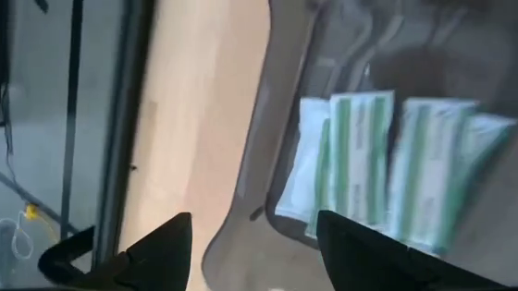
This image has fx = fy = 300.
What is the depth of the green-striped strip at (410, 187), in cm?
18.5
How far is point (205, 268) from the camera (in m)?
0.290
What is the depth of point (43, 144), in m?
1.580
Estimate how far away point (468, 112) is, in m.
0.164
